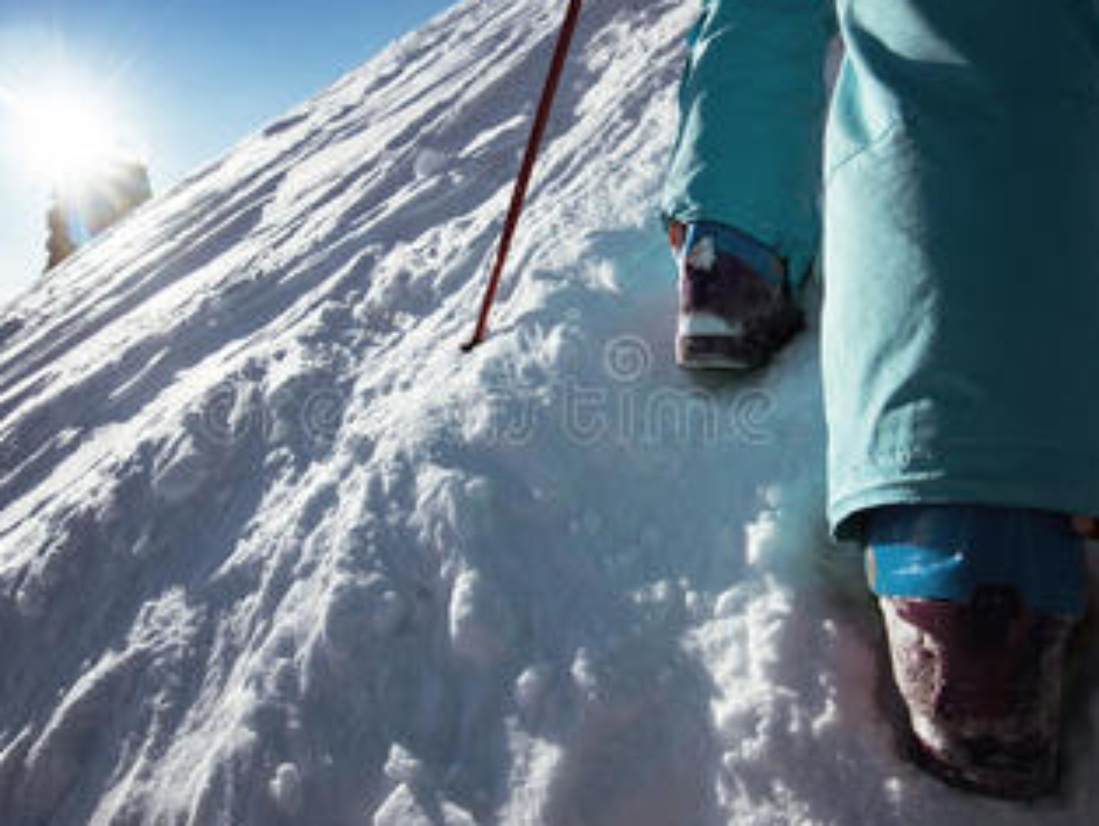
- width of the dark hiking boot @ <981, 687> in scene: 0.106 meters
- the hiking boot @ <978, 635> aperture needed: 0.096 meters
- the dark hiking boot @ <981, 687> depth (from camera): 0.381 meters
